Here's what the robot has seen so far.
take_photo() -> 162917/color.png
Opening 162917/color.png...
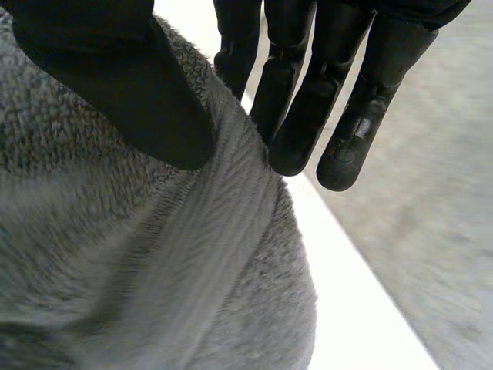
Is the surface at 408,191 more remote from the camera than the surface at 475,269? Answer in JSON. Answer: {"answer": true}
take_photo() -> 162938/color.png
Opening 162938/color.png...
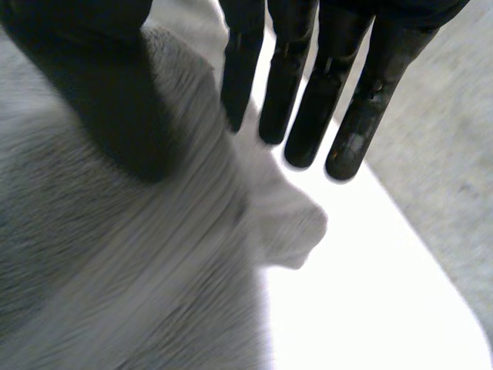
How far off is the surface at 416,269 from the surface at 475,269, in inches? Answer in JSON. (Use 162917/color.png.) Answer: {"answer_in": 3}
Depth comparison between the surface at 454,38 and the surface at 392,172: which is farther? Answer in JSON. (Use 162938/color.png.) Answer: {"answer": "surface at 392,172"}
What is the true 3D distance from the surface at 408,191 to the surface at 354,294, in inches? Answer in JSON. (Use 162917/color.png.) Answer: {"answer_in": 8}
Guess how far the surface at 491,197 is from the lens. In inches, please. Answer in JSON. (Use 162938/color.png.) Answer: {"answer_in": 18}
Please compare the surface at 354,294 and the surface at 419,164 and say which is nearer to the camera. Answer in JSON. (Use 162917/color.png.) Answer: {"answer": "surface at 354,294"}
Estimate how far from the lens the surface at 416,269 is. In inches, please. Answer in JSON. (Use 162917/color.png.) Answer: {"answer_in": 20}
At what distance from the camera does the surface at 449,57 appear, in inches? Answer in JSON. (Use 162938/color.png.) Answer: {"answer_in": 18}
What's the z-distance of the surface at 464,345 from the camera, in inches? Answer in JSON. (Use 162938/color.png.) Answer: {"answer_in": 18}
